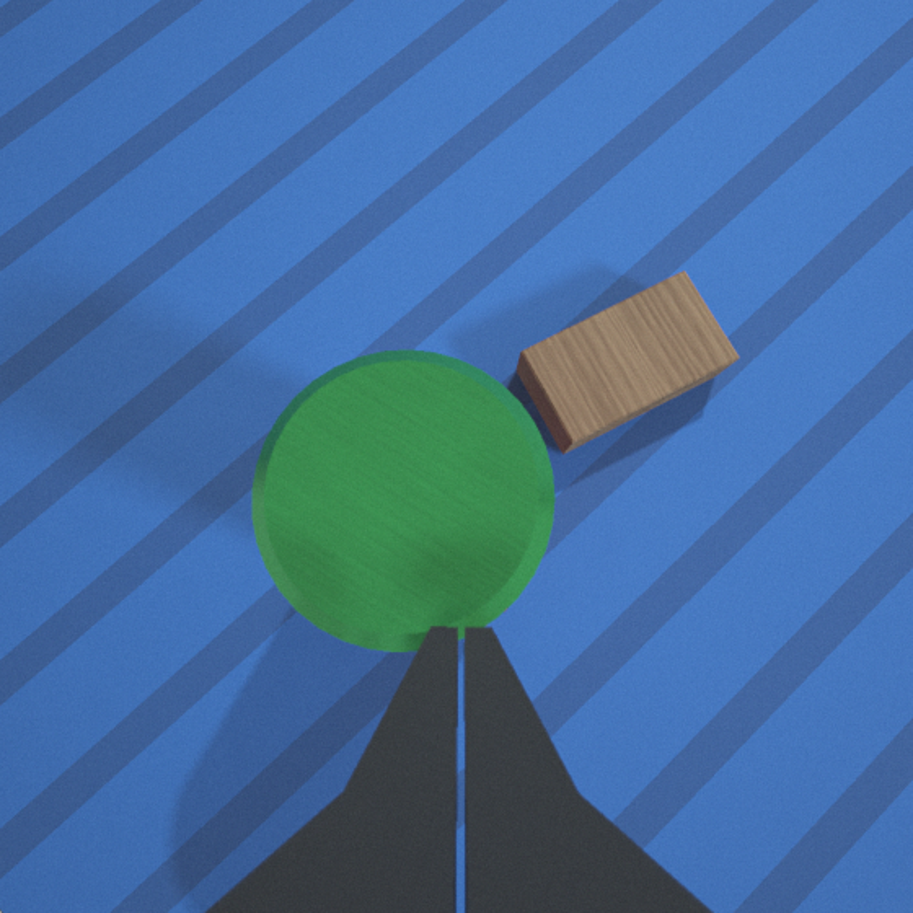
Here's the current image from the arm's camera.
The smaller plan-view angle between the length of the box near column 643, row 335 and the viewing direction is 67°.
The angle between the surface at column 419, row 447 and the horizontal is 0°.
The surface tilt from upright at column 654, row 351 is 90°.
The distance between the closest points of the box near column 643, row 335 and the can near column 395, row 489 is 0.029 m.
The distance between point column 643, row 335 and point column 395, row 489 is 0.149 m.
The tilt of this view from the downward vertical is 10°.
